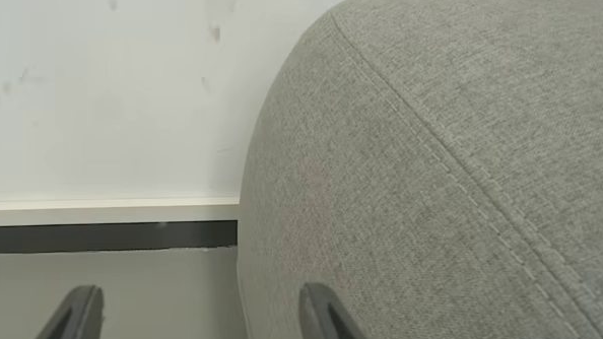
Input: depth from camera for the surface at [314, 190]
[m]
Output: 0.239
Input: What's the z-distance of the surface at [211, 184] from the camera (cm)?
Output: 52.6
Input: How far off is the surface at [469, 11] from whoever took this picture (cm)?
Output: 25.6
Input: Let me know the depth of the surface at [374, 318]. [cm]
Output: 17.3
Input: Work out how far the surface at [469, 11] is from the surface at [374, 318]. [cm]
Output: 15.4
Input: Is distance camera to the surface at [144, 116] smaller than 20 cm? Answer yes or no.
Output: No.
